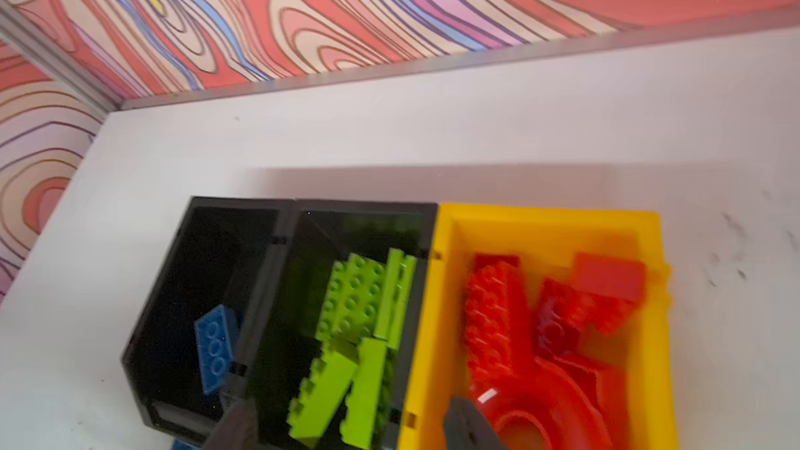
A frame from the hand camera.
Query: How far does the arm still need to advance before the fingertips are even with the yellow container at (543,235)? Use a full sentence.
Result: Along where the gripper points, the separation between its tips and the yellow container at (543,235) is 15.7 cm.
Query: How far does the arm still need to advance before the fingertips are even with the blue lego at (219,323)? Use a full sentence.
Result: Along where the gripper points, the separation between its tips and the blue lego at (219,323) is 24.1 cm.
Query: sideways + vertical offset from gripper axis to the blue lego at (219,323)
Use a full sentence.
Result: To line the gripper up with the blue lego at (219,323) in its own frame, it should move 11.1 cm to the left and 20.8 cm down.
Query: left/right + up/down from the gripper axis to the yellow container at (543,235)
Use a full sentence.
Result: Aligning the claw with the yellow container at (543,235) in the gripper's own frame takes 12.1 cm to the right and 6.3 cm down.
